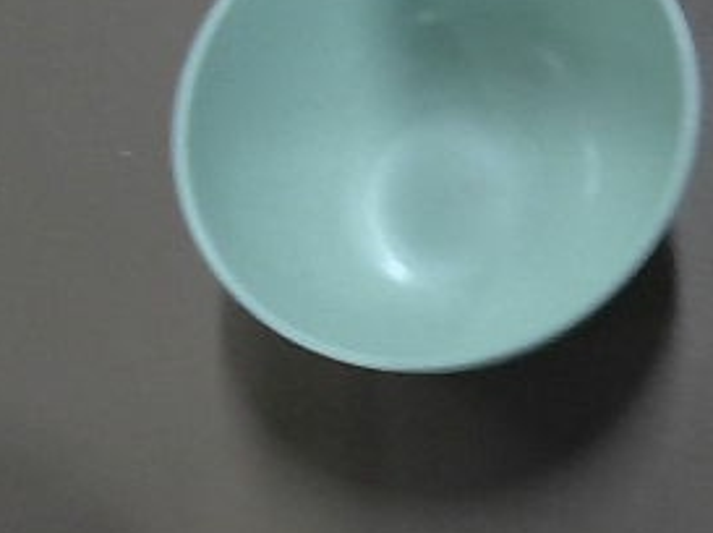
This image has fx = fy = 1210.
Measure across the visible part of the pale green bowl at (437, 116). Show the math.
Real size ≈ 13.5 cm
Opposite edges: (173, 122), (696, 122)
Size in pixels = 696 - 173 = 523 px
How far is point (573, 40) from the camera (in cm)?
34.0
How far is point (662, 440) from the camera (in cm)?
34.2
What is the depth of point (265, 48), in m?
0.334
